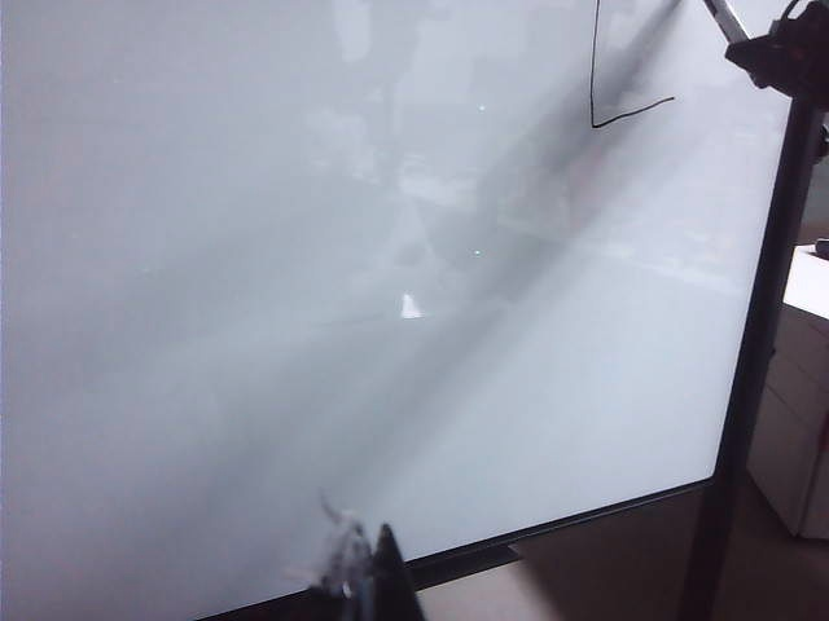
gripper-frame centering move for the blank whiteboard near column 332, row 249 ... left by 7 centimeters and down by 11 centimeters
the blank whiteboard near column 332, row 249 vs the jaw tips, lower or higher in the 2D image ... higher
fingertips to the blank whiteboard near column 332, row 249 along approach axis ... 38 centimeters
